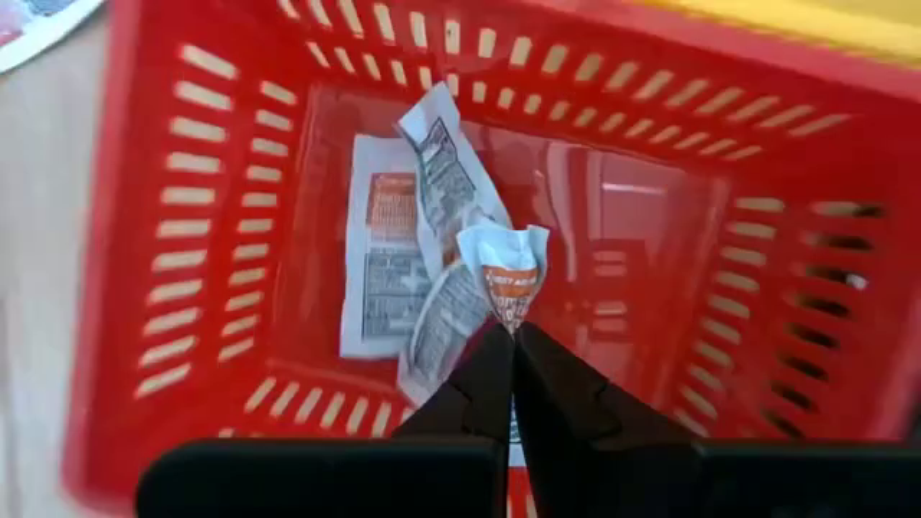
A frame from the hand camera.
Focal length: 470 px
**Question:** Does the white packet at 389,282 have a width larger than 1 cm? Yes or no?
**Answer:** Yes

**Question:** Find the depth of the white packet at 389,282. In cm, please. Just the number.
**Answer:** 13.2

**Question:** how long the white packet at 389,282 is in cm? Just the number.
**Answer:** 6.2

